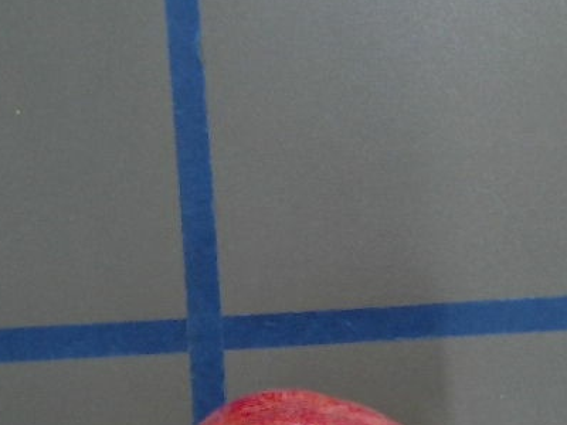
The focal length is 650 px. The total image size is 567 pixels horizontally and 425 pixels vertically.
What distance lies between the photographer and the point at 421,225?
0.191 meters

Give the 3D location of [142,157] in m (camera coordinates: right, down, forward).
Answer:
(-0.041, -0.016, 0.192)

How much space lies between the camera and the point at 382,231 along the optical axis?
191mm

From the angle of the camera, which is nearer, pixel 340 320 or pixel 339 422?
pixel 339 422

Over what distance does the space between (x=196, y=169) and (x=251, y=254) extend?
0.030 metres

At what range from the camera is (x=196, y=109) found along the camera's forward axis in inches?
7.62

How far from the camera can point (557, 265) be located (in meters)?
0.190

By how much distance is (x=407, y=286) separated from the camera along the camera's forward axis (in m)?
0.189

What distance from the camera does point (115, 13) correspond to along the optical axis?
196 mm

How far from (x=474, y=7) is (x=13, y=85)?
0.453 ft

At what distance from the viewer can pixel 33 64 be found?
195mm

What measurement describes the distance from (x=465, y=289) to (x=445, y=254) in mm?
12

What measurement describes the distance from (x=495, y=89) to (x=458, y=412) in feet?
0.310

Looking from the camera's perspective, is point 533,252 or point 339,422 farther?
point 533,252

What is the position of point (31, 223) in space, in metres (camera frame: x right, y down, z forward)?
(-0.074, 0.003, 0.191)

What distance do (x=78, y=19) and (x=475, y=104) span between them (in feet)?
0.394

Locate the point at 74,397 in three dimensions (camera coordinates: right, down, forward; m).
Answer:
(-0.061, 0.054, 0.187)

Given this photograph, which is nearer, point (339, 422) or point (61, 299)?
point (339, 422)

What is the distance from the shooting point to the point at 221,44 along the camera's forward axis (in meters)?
0.195

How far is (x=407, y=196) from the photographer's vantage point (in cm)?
19.1

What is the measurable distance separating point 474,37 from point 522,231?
5.9 centimetres
